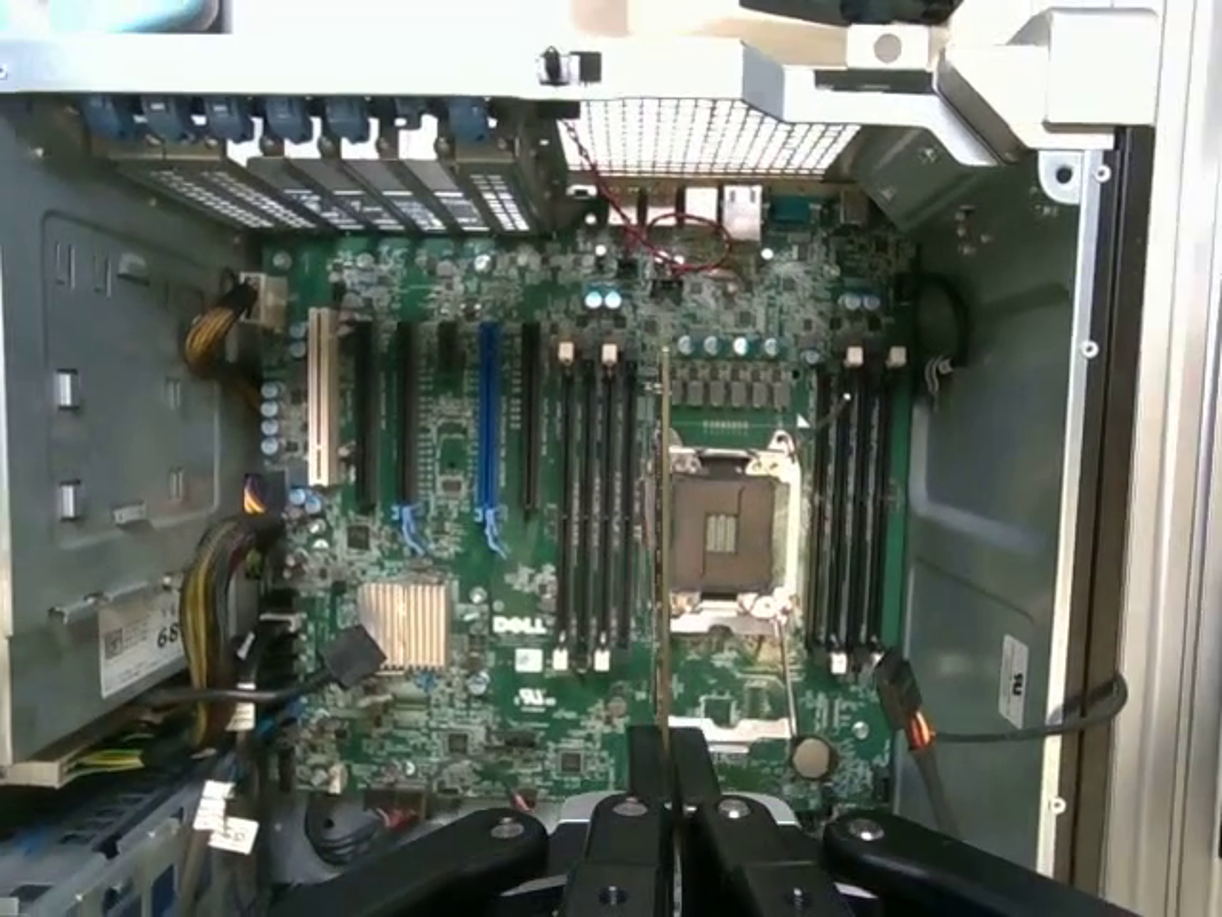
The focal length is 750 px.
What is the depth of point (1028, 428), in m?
0.26
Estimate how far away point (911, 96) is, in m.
0.23
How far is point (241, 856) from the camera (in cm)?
36.5
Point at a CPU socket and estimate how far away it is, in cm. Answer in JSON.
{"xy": [736, 497], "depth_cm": 37.5}
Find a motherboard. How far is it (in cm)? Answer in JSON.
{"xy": [464, 390], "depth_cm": 37.7}
